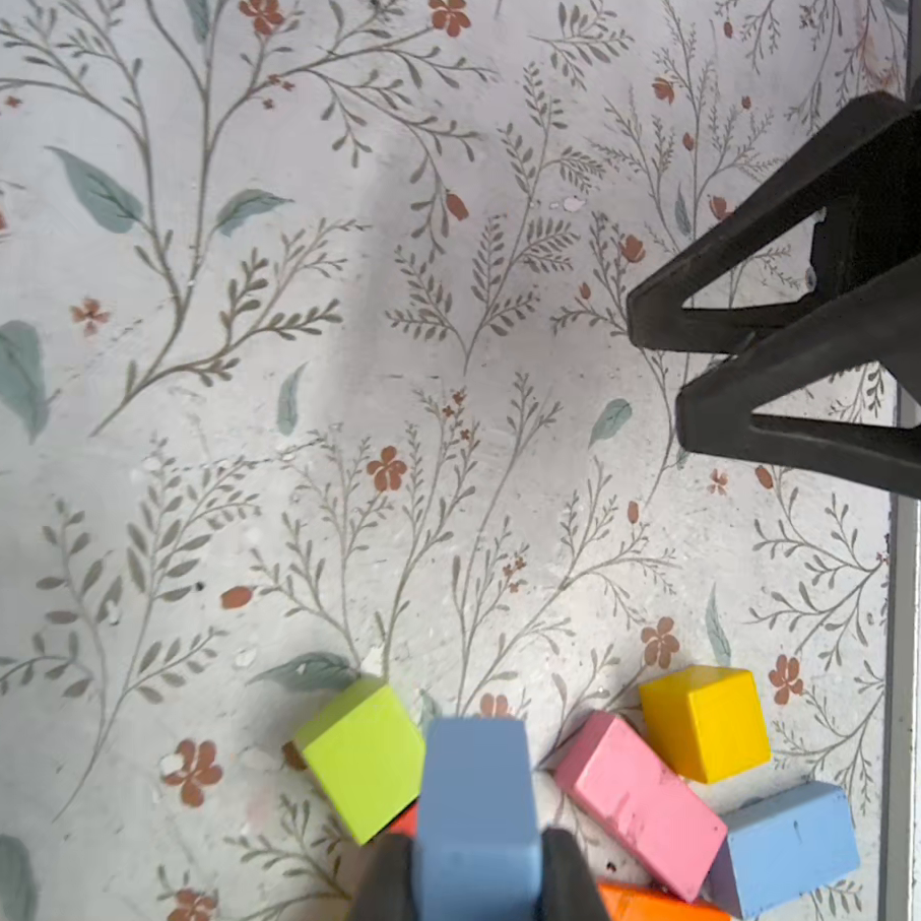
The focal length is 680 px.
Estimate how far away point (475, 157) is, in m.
0.255
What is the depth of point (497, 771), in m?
0.084
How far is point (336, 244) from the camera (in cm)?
23.0
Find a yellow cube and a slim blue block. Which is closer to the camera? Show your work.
Yellow cube: at (698, 707), depth ≈ 22.8 cm
Slim blue block: at (474, 876), depth ≈ 7.2 cm
Comparison: 7.2 < 22.8
Closer to the camera: slim blue block
